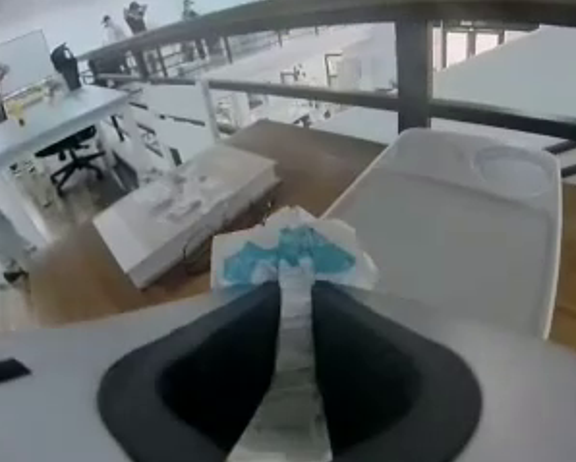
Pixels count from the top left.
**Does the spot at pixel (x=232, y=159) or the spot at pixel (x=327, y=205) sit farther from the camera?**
The spot at pixel (x=232, y=159)

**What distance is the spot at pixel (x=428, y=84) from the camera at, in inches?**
17.8 inches

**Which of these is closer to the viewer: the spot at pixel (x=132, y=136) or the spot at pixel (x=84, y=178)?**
The spot at pixel (x=132, y=136)

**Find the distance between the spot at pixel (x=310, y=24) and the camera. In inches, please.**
19.7 inches

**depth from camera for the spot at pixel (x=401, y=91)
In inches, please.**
19.2 inches

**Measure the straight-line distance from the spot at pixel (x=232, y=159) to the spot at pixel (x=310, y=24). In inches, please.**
13.0 inches

